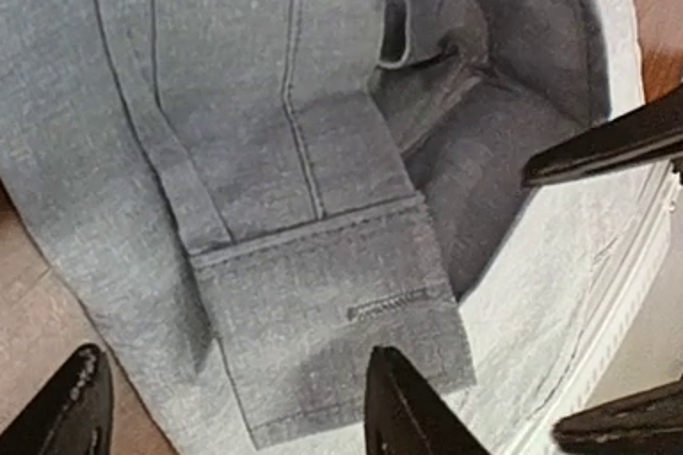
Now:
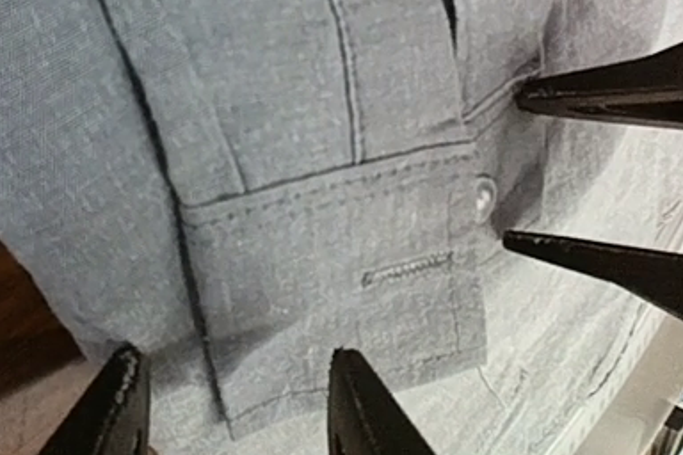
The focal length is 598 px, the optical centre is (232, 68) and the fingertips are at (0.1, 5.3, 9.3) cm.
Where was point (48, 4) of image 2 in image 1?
[97, 131]
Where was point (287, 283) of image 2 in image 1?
[278, 314]
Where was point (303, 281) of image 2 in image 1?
[292, 313]
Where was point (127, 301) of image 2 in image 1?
[152, 324]
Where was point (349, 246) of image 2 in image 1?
[326, 284]
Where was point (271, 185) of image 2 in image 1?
[252, 238]
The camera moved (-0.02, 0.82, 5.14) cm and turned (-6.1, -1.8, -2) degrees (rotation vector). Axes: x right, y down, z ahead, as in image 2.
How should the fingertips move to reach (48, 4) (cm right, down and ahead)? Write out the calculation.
Match in image 1: (97, 131)
Lens distortion: small
Corrected for the turn = (97, 131) rotated by (6.1, 1.8, 2) degrees = (116, 63)
Parallax in x = 116 - 48 = 68 px
Pixels from centre = 116 - 232 = -116 px
Depth = (focal length × move right - pixels from centre × move ahead) / parallax = (598 × (-0.02) - (-116) × 5.14) / 68 = (-11.96 - (-596.24)) / 68 = 584.28 / 68 = 8.6 cm
Right of the camera = (x - centre x) × depth / focal length = (48 - 232) × 8.6 / 598 = -2.6 cm
Down from the camera = (y - centre y) × depth / focal length = (4 - 68) × 8.6 / 598 = -0.9 cm
Offset = (right, down, depth) - fingertips = (-2.6, -0.9, 8.6) - (0.1, 5.3, 9.3) = (-2.7, -6.2, -0.7) cm
Between the fingers? no
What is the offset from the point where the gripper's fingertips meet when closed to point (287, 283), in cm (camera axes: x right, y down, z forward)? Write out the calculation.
Match in image 1: (278, 314)
Lens distortion: too large to triangulate
Depth ≈ 10.4 cm
Right of the camera ≈ 1.0 cm
Down from the camera ≈ 3.9 cm
Offset = (right, down, depth) - fingertips = (1.0, 3.9, 10.4) - (0.1, 5.3, 9.3) = (0.9, -1.4, 1.1) cm
Between the fingers? no
